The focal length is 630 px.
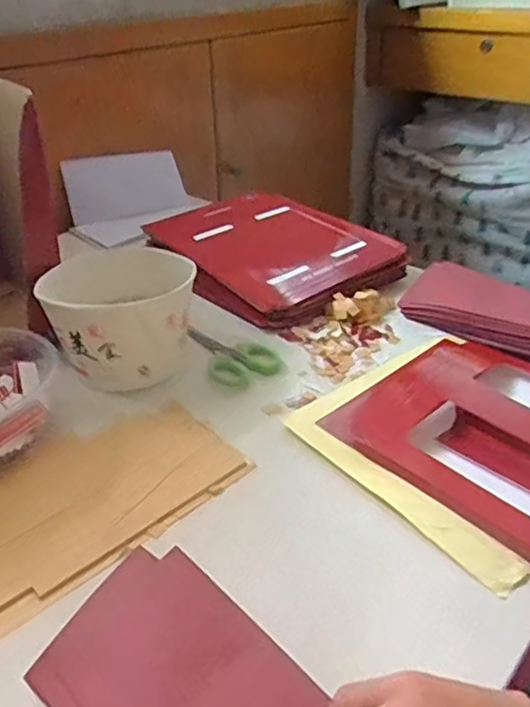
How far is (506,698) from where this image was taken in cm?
30.4

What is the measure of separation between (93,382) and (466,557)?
344 millimetres

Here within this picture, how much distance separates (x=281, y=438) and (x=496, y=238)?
3.431 feet

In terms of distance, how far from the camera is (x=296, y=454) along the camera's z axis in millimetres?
500

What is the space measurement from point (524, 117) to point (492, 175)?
5.35 inches

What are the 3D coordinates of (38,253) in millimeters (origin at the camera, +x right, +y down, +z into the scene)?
(-209, -93, 580)

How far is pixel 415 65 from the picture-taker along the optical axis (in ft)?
4.417

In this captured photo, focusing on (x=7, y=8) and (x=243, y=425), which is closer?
(x=243, y=425)

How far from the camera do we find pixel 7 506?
1.536ft

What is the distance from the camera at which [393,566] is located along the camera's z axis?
423 millimetres

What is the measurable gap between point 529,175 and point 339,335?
89.1 cm

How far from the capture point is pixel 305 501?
1.535ft

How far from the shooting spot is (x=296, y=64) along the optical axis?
128.2 cm

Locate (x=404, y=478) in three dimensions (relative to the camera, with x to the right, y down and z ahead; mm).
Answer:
(103, 91, 472)

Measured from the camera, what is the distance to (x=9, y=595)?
406mm

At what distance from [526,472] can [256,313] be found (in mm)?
311

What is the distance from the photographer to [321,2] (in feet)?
3.974

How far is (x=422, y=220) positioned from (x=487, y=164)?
18.8 cm

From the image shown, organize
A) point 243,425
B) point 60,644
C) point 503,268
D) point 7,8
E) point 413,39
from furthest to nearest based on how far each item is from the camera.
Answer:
point 503,268, point 413,39, point 7,8, point 243,425, point 60,644

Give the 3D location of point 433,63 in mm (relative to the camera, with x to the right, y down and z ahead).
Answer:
(363, -624, 1318)

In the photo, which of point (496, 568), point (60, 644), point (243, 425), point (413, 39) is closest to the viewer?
point (60, 644)

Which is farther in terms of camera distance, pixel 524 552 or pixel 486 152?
pixel 486 152

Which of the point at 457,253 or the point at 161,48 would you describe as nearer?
the point at 161,48
